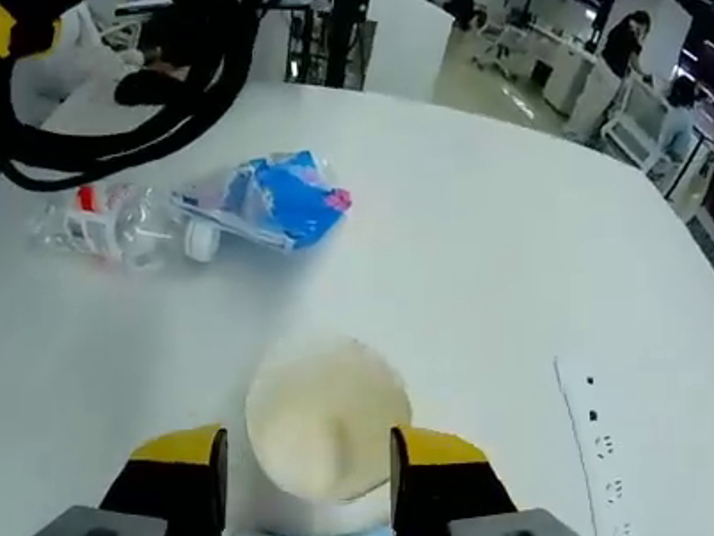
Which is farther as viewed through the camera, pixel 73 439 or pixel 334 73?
pixel 334 73

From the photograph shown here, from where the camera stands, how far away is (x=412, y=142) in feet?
1.515

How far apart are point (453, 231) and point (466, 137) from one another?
0.232m

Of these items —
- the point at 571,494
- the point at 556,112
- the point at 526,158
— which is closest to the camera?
the point at 571,494

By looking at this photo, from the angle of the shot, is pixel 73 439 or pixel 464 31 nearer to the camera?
pixel 73 439

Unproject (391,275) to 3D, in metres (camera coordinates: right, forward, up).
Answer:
(0.028, 0.303, -0.006)

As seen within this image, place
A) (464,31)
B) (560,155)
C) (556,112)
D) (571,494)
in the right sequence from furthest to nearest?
(464,31) → (556,112) → (560,155) → (571,494)

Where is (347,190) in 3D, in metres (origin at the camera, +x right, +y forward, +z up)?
(-0.009, 0.363, 0.076)

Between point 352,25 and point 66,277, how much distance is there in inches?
22.28

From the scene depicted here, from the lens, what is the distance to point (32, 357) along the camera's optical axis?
17.8 cm

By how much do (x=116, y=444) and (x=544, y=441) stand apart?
0.940 feet

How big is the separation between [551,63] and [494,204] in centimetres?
439.4

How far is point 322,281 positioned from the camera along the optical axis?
0.284m

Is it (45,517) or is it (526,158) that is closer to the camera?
(45,517)

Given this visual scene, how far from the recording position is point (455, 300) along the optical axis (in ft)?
0.990

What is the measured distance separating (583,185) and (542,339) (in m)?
0.373

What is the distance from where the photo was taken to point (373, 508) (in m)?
0.184

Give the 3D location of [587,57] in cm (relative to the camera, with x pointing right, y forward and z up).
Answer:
(241.6, 282.0, 205.3)

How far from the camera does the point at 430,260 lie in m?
0.326

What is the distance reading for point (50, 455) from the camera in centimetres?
14.5

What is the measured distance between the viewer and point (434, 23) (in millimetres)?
1618

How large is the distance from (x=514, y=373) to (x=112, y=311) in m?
0.301

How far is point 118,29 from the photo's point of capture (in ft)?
3.545
